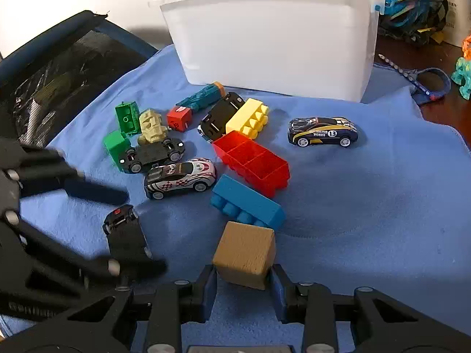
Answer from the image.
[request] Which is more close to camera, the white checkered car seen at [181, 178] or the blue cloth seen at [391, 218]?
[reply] blue cloth
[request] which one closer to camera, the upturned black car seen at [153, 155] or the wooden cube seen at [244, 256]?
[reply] wooden cube
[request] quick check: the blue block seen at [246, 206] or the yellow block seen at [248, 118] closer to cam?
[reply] blue block
